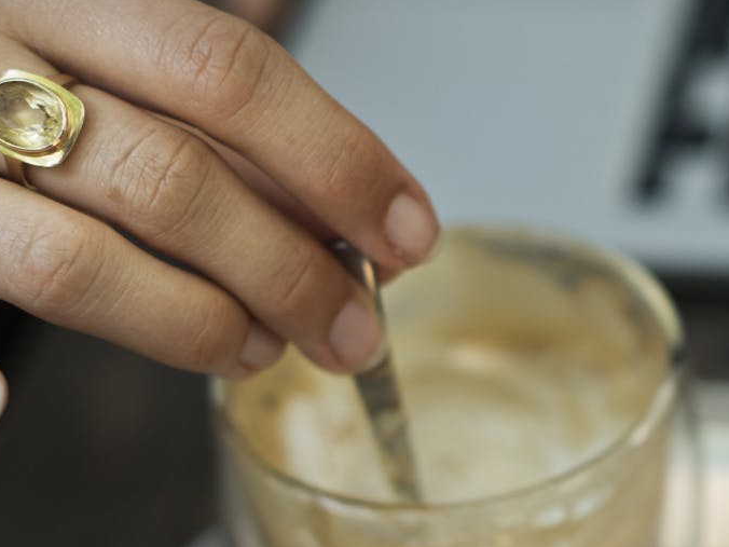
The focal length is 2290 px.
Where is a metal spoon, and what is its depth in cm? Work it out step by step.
Location: (385, 391)
Edge pixels: (346, 242), (406, 497)
Size in pixels = √((406 - 346)² + (497 - 242)²) = 262 px
Real size ≈ 4.9 cm
Depth = focal length · real size / size in pixels = 2290 · 4.9 / 262 = 42.8 cm
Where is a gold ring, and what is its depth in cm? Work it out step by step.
Location: (31, 121)
Edge pixels: (9, 175), (58, 76)
Size in pixels = √((58 - 9)² + (175 - 76)²) = 110 px
Real size ≈ 1.8 cm
Depth = focal length · real size / size in pixels = 2290 · 1.8 / 110 = 37.5 cm
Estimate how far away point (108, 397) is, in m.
0.576
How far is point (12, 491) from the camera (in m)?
0.551
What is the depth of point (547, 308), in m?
0.461
